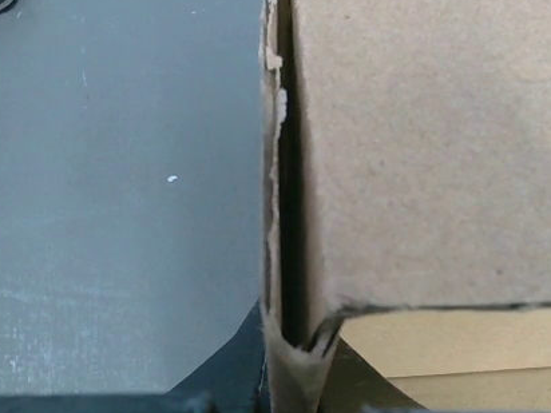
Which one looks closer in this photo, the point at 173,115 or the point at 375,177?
the point at 375,177

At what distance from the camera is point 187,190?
0.753 feet

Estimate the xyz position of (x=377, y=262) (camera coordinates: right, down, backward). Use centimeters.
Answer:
(1.3, 0.7, -6.6)

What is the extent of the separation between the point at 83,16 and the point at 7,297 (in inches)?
5.03

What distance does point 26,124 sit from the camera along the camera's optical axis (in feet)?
0.754

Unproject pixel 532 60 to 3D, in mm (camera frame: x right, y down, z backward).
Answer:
(42, -24, -86)

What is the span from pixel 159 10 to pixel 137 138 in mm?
61

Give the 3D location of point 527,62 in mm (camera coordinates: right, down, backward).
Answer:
(41, -24, -85)

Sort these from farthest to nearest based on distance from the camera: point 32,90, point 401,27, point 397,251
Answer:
point 32,90, point 401,27, point 397,251

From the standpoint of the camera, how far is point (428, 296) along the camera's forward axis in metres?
0.063

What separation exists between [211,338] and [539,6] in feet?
0.565

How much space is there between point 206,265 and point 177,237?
1.8 centimetres

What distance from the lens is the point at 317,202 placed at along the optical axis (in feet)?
0.236

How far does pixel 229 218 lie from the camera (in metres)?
0.229

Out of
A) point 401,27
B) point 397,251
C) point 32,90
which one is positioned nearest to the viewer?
point 397,251

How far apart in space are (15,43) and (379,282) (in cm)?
22.9

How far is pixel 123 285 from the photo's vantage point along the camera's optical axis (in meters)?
0.220

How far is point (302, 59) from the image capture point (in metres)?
0.086

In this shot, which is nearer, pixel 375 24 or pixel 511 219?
pixel 511 219

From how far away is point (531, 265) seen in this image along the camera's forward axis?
0.217 feet

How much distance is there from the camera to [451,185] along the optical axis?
7.3 cm

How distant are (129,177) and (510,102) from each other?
0.178 metres
